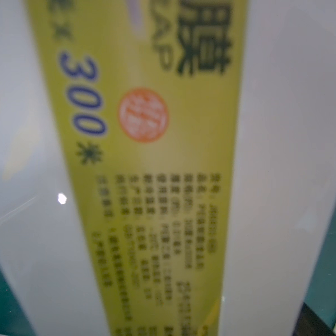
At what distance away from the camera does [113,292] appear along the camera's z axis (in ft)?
0.168

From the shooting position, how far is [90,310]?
5.9cm

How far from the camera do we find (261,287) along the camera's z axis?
0.067 m

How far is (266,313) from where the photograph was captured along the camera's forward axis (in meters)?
0.076

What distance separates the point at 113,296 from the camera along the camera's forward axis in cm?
5.1

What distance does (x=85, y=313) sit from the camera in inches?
2.36
